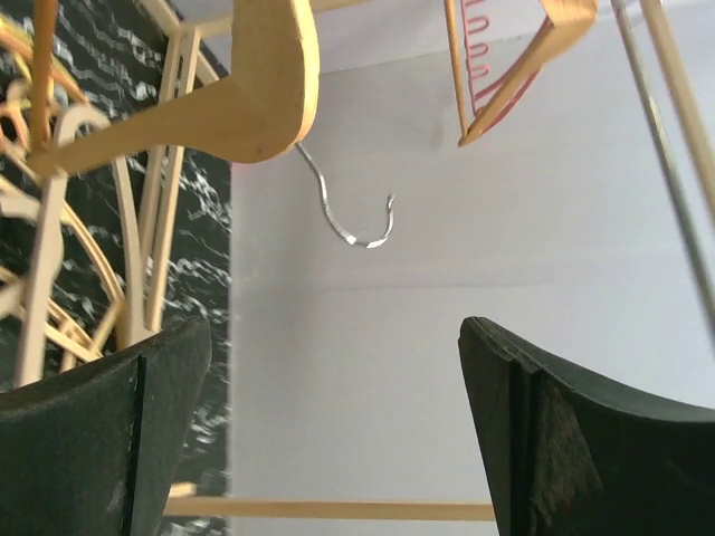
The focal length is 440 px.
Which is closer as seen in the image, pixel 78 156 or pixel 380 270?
pixel 78 156

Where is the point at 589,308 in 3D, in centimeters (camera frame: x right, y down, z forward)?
(34.1, 5.4, 64.4)

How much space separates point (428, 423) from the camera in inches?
25.48

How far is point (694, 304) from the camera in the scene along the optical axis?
0.619 metres

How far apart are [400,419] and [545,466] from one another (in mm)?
597

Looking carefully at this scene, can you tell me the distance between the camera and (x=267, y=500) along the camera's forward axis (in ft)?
1.222

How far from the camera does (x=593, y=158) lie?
68.9cm

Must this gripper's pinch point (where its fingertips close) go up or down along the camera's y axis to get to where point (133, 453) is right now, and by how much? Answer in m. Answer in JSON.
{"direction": "down", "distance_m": 0.023}

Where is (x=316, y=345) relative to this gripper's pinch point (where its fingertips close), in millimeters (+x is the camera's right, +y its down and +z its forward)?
(-58, 100, 550)

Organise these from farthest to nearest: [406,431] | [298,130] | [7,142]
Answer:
[406,431] > [7,142] > [298,130]

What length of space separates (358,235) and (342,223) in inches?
1.33

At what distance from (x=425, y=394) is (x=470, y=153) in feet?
1.298

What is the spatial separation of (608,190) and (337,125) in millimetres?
456

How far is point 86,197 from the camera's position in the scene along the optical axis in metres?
0.444

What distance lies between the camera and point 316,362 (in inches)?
27.29

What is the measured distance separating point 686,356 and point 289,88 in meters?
0.669

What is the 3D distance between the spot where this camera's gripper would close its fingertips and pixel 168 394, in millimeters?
57

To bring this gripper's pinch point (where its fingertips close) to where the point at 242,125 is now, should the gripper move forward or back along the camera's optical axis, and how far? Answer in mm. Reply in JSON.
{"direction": "forward", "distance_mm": 69}

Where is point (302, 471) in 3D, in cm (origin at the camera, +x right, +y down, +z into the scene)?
(-8.5, 30.1, 66.0)

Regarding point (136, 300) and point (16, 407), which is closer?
point (16, 407)

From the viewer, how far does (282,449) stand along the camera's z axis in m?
0.672

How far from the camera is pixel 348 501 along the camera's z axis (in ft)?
1.184

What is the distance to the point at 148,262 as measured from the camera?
0.485 m

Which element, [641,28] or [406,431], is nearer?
[641,28]

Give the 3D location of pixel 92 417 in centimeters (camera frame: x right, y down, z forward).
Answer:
(-4.8, 2.6, 7.9)

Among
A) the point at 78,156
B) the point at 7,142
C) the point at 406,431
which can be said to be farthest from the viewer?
the point at 406,431

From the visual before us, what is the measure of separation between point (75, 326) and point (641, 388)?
0.696 meters
